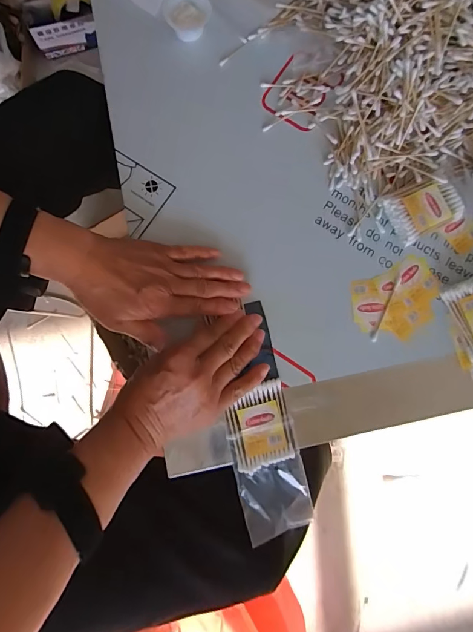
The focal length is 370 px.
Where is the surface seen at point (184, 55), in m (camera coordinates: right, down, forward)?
(-0.063, -0.310, 0.396)

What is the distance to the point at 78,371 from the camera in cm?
80.5

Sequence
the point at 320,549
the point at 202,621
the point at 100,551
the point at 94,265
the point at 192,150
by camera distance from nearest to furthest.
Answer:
the point at 94,265 < the point at 100,551 < the point at 192,150 < the point at 202,621 < the point at 320,549

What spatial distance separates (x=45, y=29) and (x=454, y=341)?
1.010 metres

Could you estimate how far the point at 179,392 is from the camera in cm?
33.4

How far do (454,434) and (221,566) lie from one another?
68.1 centimetres

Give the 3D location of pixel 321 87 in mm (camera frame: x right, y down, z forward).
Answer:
(96, -261, 392)

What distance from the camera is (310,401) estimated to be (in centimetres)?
39.1

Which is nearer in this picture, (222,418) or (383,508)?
(222,418)

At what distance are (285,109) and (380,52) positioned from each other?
0.357 ft

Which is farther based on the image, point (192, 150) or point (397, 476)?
point (397, 476)

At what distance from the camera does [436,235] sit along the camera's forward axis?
40.6 cm

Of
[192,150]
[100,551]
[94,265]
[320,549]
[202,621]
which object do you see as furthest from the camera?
[320,549]

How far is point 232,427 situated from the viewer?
38.2 cm

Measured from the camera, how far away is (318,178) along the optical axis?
0.396m

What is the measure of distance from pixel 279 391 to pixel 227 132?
29.1cm

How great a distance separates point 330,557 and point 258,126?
0.823 metres

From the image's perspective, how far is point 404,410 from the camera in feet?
1.290

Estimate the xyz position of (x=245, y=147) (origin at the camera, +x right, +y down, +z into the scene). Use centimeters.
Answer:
(1.0, -19.5, 40.2)

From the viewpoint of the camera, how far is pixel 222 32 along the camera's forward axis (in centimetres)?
38.7

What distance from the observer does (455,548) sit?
85.1cm

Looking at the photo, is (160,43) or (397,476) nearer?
(160,43)

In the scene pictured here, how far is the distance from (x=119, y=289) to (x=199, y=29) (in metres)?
0.312
